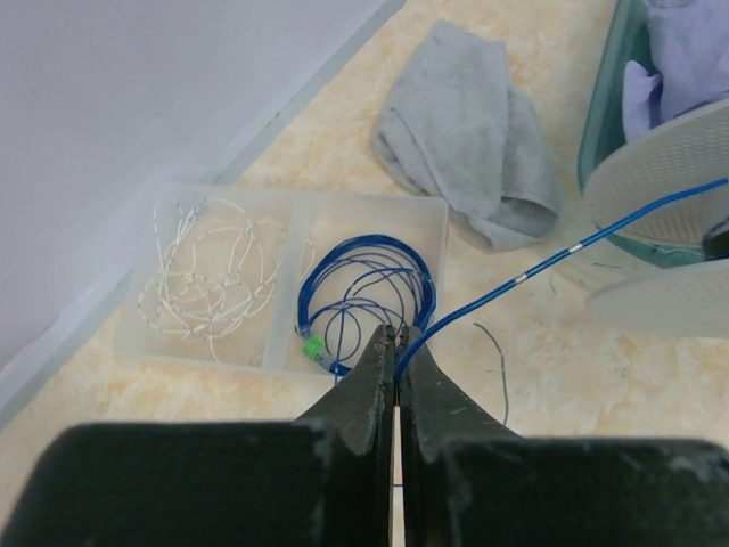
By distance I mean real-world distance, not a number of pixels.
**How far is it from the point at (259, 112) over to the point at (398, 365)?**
524 mm

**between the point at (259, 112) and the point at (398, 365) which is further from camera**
The point at (259, 112)

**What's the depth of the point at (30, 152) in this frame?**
412 mm

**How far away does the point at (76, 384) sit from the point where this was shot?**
514 mm

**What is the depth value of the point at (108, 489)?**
32 mm

